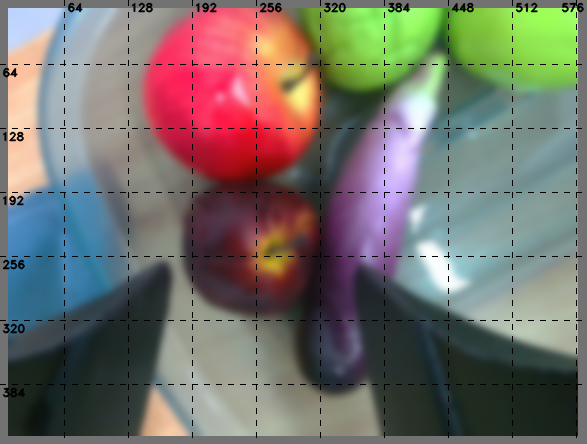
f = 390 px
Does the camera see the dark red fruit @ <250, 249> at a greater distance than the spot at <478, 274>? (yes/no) no
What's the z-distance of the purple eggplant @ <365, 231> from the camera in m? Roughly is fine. 0.17 m
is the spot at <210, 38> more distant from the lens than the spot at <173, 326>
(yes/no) no
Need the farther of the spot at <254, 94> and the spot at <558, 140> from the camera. the spot at <558, 140>
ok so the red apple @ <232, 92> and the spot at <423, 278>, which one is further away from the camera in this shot the spot at <423, 278>
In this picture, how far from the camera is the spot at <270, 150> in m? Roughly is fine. 0.16 m
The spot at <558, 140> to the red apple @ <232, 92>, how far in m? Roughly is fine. 0.18 m
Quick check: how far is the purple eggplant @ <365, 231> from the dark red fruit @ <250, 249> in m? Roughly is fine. 0.05 m
